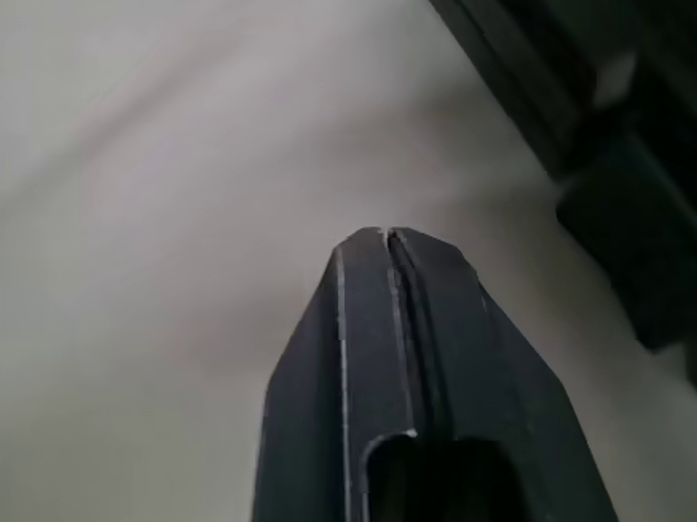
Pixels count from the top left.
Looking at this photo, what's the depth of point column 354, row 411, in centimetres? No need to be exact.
6 centimetres.

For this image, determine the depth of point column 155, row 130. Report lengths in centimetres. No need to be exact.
14 centimetres.

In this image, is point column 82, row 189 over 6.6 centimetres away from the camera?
Yes.

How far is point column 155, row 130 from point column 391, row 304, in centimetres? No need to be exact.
10 centimetres.

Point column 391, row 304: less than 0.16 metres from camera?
Yes.

